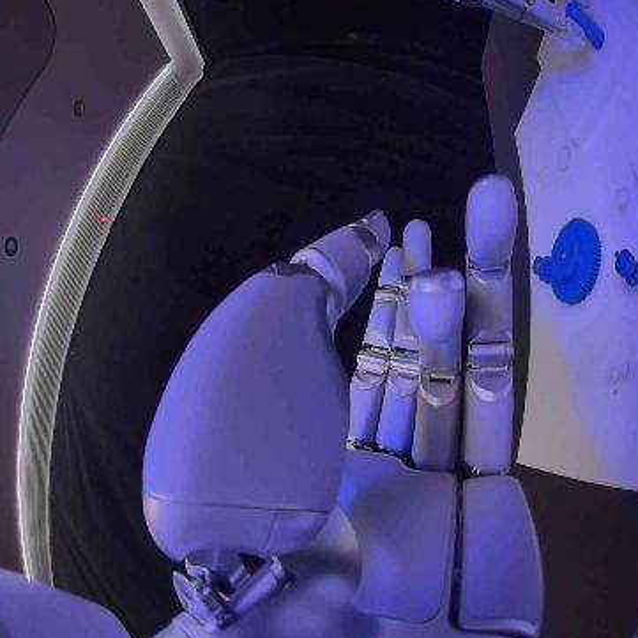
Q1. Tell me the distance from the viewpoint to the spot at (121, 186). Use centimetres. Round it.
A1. 97 centimetres.

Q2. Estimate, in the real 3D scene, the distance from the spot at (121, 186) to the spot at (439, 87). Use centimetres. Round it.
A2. 154 centimetres.

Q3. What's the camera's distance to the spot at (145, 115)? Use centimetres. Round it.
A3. 95 centimetres.

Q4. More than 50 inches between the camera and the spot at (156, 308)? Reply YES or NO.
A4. NO.

